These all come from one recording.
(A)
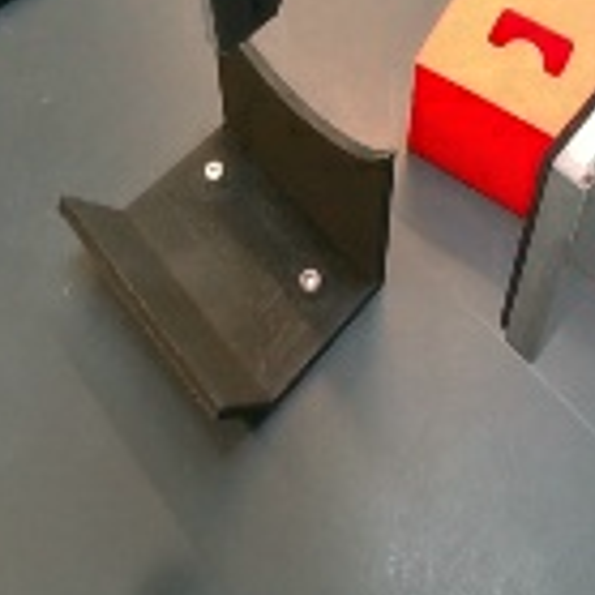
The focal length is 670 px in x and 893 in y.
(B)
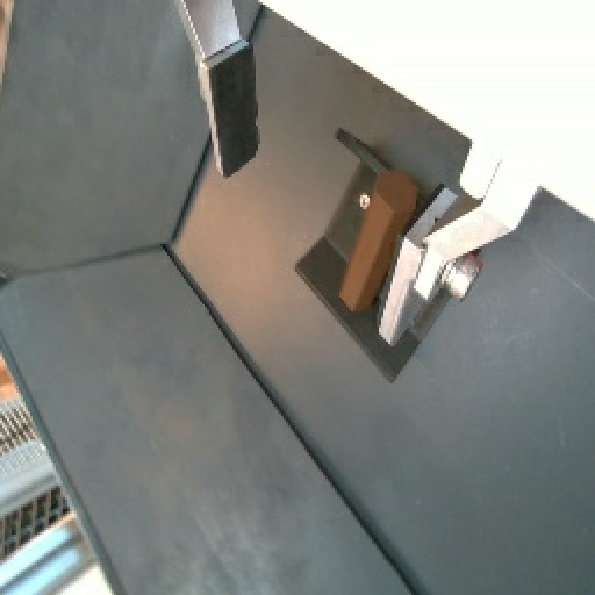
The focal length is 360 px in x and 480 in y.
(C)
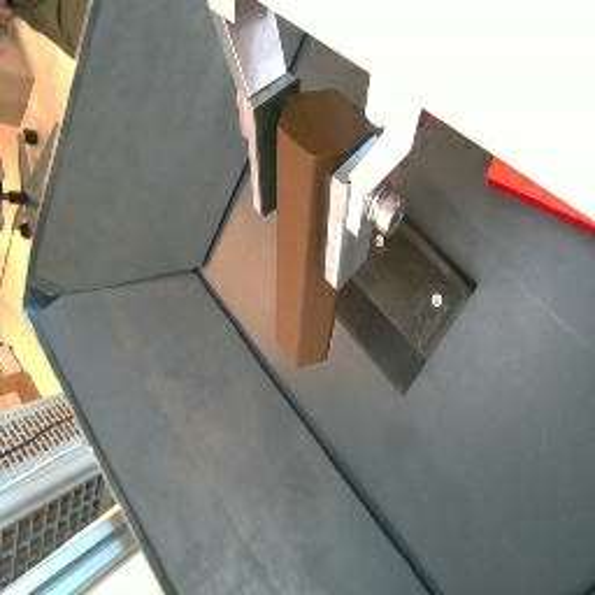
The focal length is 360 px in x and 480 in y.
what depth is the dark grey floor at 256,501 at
around 0.423 m
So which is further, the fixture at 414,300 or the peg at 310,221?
the fixture
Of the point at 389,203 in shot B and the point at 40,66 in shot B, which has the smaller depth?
the point at 389,203 in shot B
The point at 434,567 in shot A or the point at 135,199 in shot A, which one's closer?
the point at 434,567 in shot A
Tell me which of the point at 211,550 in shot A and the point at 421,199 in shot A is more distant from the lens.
the point at 421,199 in shot A
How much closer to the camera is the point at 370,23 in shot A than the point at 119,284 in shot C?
0.101 m
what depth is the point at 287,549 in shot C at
around 0.405 m
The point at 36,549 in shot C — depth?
around 1.135 m
